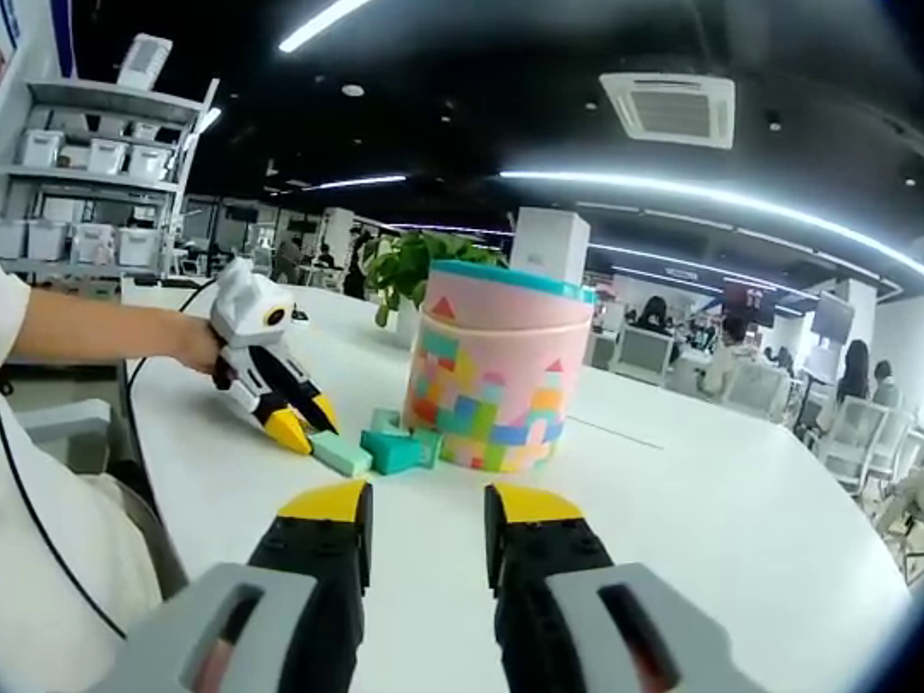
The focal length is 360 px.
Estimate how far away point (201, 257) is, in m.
4.653
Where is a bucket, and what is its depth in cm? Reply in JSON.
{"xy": [502, 334], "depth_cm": 32.8}
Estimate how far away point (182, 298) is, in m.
0.965
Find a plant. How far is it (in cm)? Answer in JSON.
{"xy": [399, 269], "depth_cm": 79.8}
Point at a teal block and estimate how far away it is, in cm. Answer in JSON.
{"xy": [336, 452], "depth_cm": 30.7}
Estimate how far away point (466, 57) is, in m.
2.213
